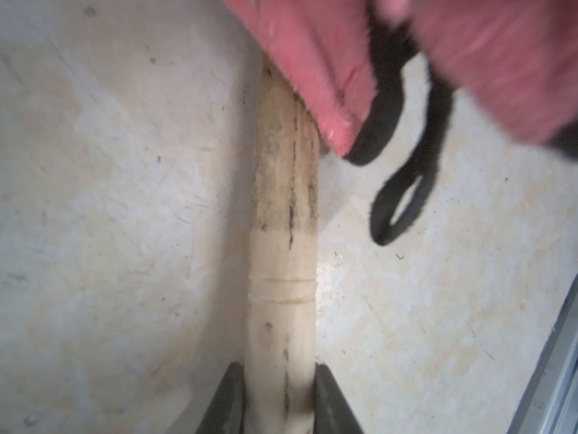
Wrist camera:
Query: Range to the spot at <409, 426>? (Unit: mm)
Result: Close to 132 mm.
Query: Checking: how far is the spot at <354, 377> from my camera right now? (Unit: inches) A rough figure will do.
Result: About 5 in from the camera.
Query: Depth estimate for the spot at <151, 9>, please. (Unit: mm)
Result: Looks like 81 mm.
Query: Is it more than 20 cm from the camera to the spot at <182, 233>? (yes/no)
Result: No.
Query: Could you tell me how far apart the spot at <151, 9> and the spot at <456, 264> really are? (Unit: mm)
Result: About 178 mm apart.
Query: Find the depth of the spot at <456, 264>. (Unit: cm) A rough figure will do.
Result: Estimated at 15 cm.
